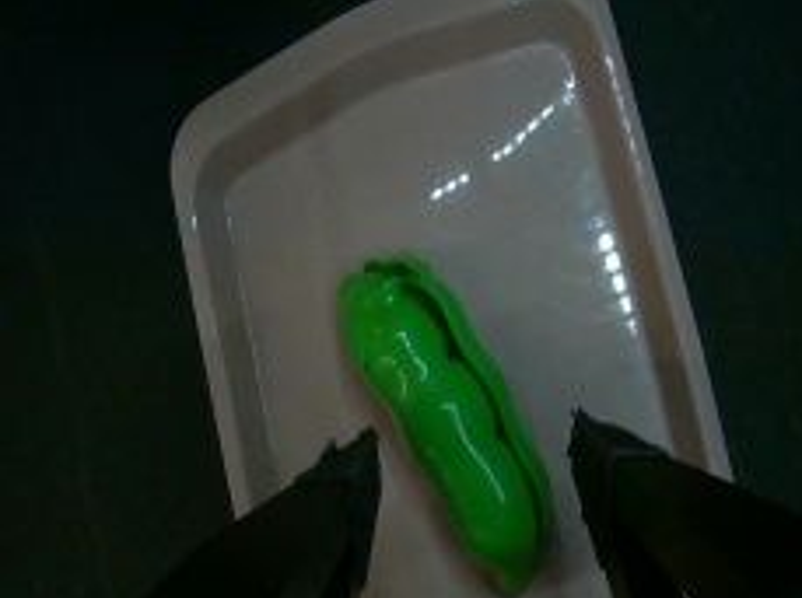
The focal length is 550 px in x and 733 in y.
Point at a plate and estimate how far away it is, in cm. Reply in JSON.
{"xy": [481, 124], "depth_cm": 18.7}
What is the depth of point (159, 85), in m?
0.197
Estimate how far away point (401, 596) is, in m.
0.178
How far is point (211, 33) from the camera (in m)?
0.197
